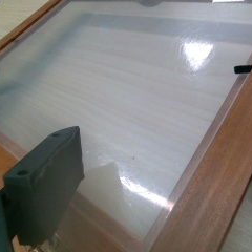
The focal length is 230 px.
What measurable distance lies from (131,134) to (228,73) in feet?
0.265

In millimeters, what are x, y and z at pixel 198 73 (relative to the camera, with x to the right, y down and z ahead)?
(54, -39, 165)

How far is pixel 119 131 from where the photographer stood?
16.8cm

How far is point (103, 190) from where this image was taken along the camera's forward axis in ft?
0.466

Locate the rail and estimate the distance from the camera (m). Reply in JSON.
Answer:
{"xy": [240, 121], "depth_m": 0.084}

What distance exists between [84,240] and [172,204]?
43 millimetres

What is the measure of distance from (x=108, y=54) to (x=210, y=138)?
5.63 inches

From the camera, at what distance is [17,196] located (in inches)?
2.68

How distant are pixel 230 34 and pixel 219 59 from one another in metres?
0.026

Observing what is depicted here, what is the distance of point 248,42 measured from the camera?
16.0 centimetres

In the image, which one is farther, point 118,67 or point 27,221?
point 118,67

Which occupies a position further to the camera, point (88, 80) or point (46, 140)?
point (88, 80)

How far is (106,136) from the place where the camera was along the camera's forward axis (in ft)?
0.559

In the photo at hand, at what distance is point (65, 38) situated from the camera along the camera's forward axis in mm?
277

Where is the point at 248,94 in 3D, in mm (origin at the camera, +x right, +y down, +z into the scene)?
(50, -13, 89)

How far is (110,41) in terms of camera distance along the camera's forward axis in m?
0.235

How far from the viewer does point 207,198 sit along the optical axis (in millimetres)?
73

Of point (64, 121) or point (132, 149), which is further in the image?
point (64, 121)
